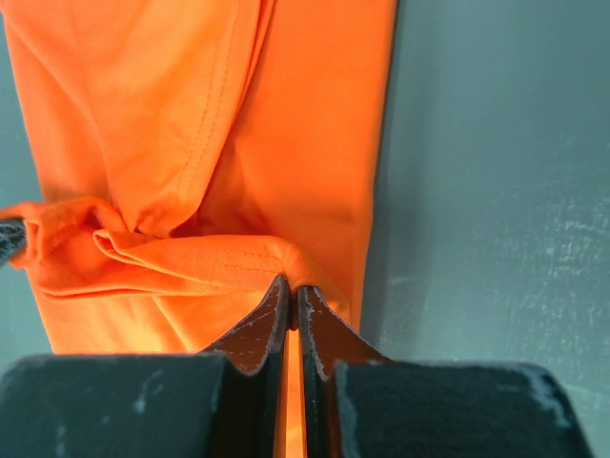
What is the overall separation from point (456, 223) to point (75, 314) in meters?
0.235

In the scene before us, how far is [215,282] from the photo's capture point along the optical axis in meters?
0.160

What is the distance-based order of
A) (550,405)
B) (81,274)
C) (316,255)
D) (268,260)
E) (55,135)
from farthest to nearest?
(55,135) → (81,274) → (316,255) → (268,260) → (550,405)

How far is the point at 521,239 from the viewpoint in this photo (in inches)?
5.99

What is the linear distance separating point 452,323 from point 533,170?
0.075 metres

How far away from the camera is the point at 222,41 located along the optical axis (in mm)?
164

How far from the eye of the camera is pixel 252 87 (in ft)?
0.567

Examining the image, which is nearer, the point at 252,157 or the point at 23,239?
the point at 252,157

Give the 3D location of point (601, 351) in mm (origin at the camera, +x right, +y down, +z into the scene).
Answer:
(121, 49, 150)

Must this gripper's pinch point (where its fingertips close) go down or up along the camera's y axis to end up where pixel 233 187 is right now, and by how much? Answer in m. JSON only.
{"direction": "up", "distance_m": 0.043}

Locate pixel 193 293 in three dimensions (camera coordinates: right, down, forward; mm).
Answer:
(-50, 28, 170)

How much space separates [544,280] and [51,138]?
0.278m

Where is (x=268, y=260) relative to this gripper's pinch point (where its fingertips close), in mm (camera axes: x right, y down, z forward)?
(-11, -8, 6)

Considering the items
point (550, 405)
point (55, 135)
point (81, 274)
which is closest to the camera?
point (550, 405)

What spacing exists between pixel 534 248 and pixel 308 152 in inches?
4.07

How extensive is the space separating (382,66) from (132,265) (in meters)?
0.153

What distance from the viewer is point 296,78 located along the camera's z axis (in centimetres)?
16.5

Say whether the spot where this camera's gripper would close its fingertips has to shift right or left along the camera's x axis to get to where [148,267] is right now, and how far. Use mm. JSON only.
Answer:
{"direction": "left", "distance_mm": 74}

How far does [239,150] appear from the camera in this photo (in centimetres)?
18.2

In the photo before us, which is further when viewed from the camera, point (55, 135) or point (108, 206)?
point (55, 135)

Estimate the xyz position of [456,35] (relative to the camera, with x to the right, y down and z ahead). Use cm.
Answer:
(5.9, -7.7, 14.4)

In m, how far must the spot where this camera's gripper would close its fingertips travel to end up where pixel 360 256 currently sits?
0.039

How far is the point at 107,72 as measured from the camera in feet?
0.641

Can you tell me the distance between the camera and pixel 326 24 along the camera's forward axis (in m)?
0.155

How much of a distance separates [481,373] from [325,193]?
5.53 inches

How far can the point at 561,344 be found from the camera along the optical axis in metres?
0.155
